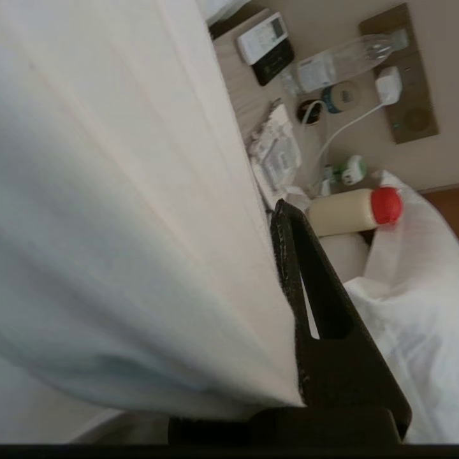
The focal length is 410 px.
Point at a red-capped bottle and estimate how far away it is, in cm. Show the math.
Position in the image: (356, 210)
Edge pixels: (351, 191), (360, 232)
Size in pixels = sqrt((360 - 351)^2 + (232 - 191)^2) = 42 px
Actual size ≈ 8.4 cm
Distance from the camera = focal length * actual size / size in pixels = 410 * 8.4 / 42 = 82.0 cm
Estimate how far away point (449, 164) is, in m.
0.889
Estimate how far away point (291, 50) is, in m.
0.877
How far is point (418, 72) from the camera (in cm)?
82.0
